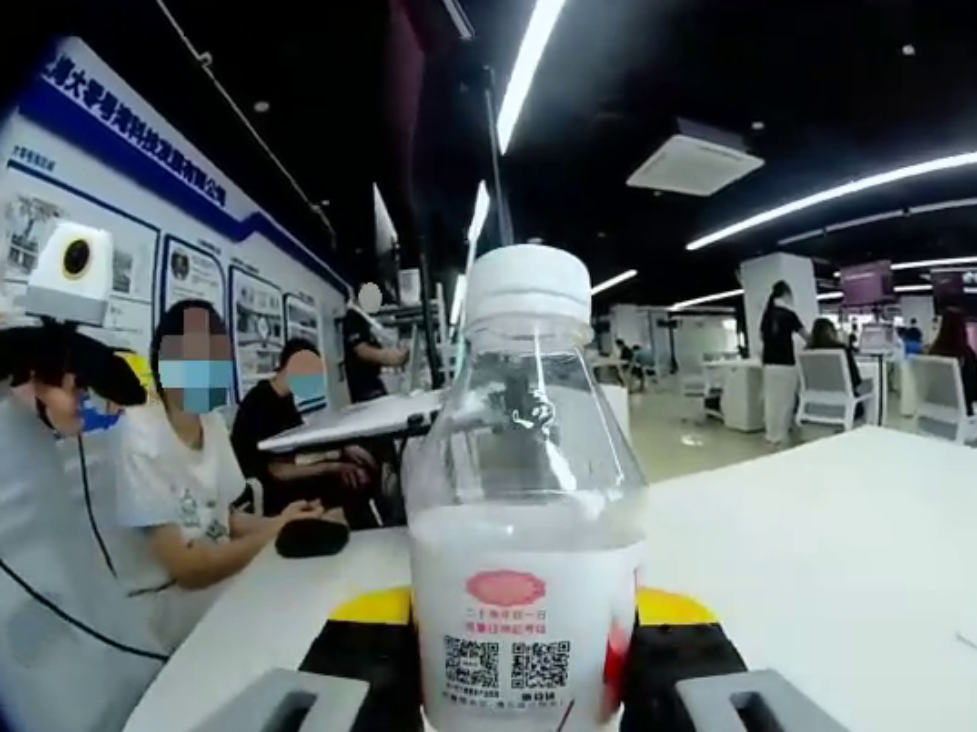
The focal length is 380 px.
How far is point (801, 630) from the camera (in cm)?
18.4
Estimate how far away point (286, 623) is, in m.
0.25
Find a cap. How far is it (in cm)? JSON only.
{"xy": [517, 279], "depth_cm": 9.1}
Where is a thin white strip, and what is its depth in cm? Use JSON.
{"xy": [768, 215], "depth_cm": 334.0}
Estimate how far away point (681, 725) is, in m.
0.05
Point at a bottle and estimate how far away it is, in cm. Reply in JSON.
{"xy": [526, 483], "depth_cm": 7.6}
